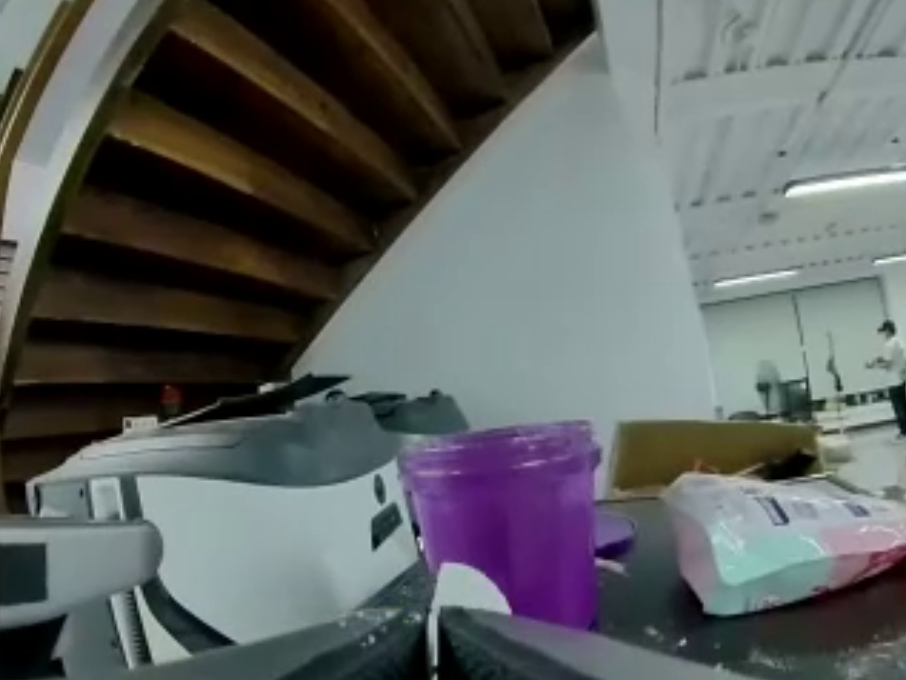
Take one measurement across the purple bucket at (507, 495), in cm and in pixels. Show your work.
Actual size ≈ 13.3 cm
Edges: (421, 525), (593, 525)
Size in pixels = 593 - 421 = 172 px
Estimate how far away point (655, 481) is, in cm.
106.8
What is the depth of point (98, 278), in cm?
110.5
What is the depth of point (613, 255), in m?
1.523
